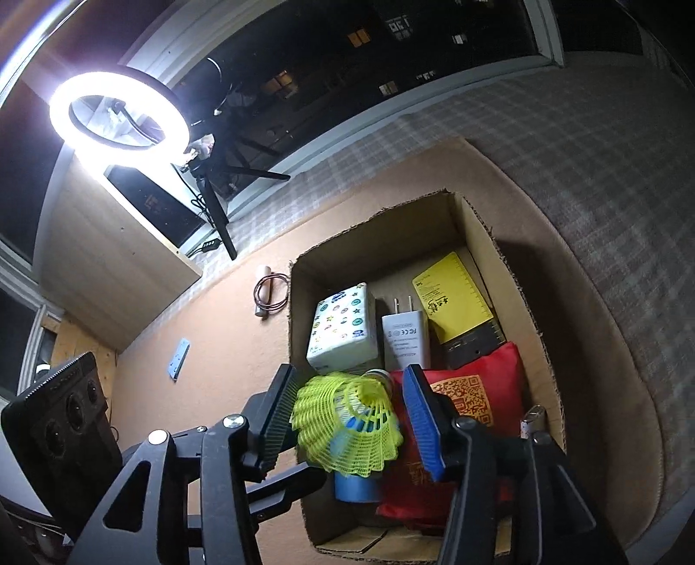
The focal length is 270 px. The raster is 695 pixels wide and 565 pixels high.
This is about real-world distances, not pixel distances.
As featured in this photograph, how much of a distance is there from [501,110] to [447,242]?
0.979 ft

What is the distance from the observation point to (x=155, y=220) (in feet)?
1.661

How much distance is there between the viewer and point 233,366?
1.108 ft

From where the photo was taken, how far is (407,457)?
140mm

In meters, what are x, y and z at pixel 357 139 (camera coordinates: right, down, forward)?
(0.017, -0.302, 0.436)

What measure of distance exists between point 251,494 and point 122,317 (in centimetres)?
76.0

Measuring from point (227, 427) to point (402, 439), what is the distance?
11.3 centimetres

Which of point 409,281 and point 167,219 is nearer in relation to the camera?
point 409,281

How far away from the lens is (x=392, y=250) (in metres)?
0.253

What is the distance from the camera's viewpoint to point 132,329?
1.968 ft

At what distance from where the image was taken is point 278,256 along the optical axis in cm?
38.3

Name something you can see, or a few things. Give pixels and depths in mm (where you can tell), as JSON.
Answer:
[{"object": "patterned tissue pack", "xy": [341, 330], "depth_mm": 206}, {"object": "yellow mesh shuttlecock", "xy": [348, 428]}, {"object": "cardboard box", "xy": [480, 230], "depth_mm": 178}]

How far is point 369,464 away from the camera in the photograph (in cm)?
12.6

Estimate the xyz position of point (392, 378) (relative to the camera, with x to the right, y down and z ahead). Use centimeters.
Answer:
(3.1, 5.3, 17.9)

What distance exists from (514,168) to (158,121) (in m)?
0.441

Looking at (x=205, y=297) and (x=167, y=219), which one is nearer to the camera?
(x=205, y=297)

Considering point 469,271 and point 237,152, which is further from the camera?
point 237,152

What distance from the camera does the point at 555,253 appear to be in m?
0.189
